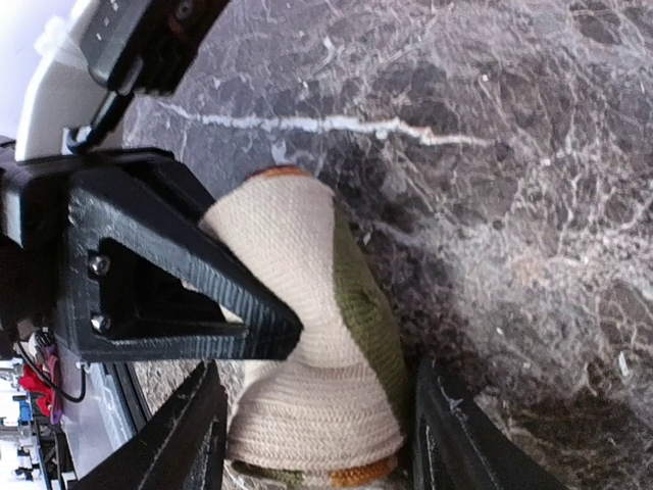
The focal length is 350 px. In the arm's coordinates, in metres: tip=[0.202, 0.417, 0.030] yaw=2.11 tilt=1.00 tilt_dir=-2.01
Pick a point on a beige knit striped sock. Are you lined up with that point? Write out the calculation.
Beige knit striped sock: at (320, 415)
Spot straight below the gripper: (318, 420)
Offset right in the image ~ 0.013 m
Offset up in the image ~ 0.004 m
Image right, in the arm's axes = (cos(yaw), sin(yaw)) = (cos(2.11), sin(2.11)) = (-0.513, 0.858)
Image up, in the arm's axes = (-sin(yaw), cos(yaw)) = (-0.858, -0.513)
Move = offset right * image right + offset up * image up = 0.013 * (-0.513, 0.858) + 0.004 * (-0.858, -0.513) = (-0.010, 0.009) m
Target = tip + move = (0.202, 0.417) + (-0.010, 0.009) = (0.192, 0.426) m
Length of the move = sqrt((-0.010)**2 + 0.009**2) = 0.013 m
Lined up (within 0.02 m)? 0.013 < 0.02, so yes
